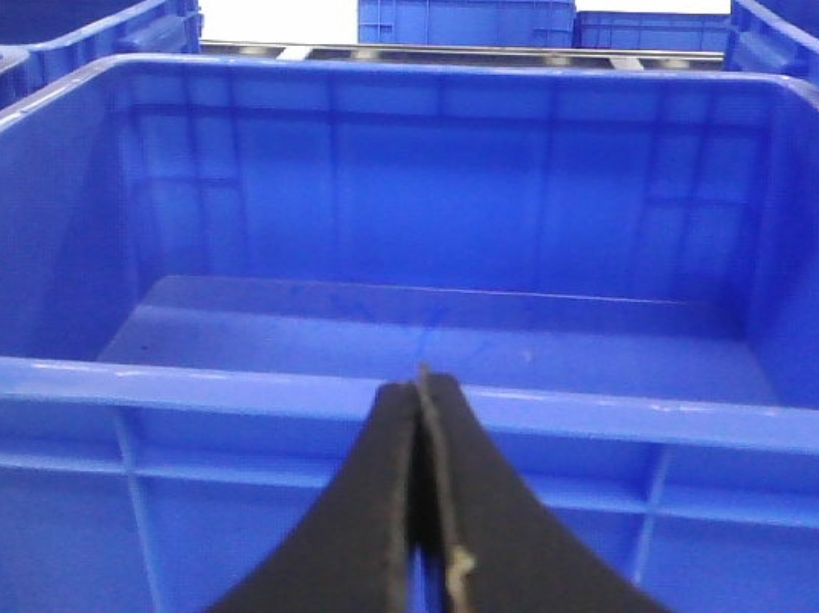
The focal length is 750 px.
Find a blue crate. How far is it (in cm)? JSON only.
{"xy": [444, 14], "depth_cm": 148.5}
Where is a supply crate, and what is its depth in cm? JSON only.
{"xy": [772, 29], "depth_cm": 61.5}
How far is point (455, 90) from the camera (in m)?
0.47
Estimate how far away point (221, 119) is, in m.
0.49
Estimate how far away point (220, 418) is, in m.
0.20
